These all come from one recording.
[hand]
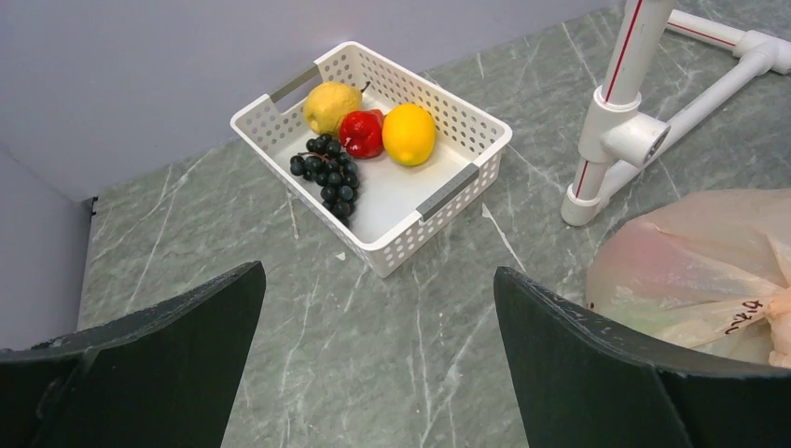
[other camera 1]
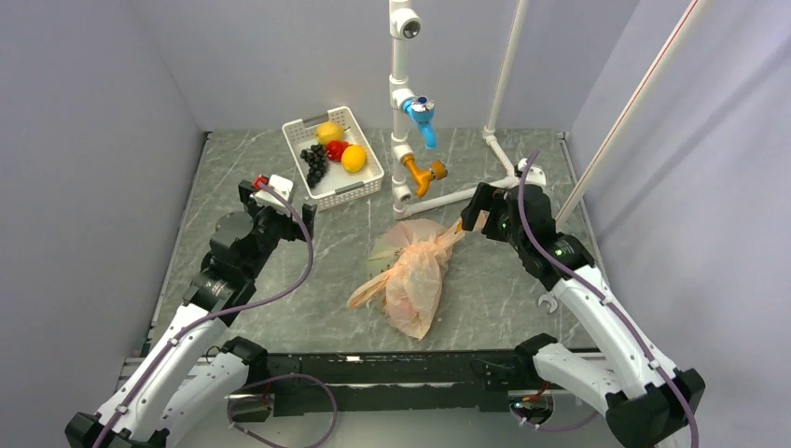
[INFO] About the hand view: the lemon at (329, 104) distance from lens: 53 centimeters.
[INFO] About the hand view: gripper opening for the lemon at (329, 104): 8 centimeters.
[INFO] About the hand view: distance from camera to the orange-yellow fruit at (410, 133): 49 centimeters.
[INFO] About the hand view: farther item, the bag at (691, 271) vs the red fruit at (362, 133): The red fruit.
